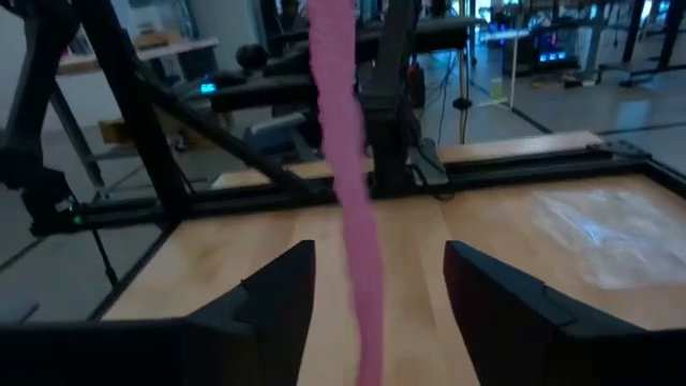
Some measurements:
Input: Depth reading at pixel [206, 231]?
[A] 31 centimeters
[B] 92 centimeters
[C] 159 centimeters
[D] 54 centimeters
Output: [D] 54 centimeters
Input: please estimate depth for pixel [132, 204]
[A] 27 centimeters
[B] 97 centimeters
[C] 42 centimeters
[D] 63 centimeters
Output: [D] 63 centimeters
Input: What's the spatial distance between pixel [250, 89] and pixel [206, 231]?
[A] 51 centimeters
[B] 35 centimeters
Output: [A] 51 centimeters
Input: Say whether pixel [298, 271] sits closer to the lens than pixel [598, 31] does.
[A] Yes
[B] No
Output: [A] Yes
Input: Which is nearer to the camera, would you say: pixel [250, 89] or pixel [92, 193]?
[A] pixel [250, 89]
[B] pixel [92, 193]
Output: [A] pixel [250, 89]
